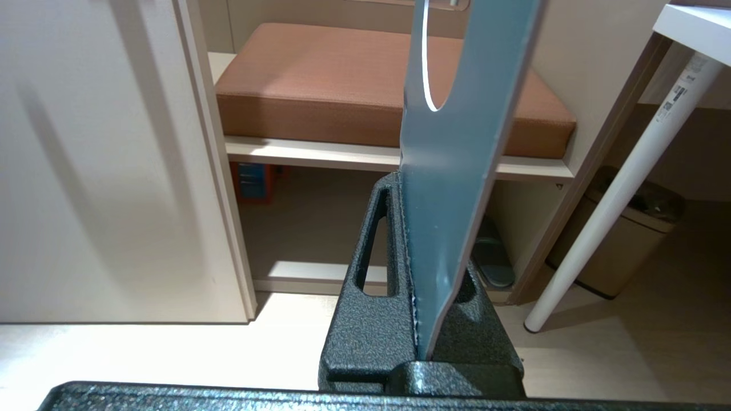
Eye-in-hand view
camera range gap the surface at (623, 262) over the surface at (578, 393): 12.5 cm.
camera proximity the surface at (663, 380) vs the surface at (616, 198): The surface at (616, 198).
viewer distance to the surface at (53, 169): 57.7 cm.
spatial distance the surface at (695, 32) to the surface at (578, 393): 73.2 cm.
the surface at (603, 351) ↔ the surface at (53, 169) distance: 120.9 cm.
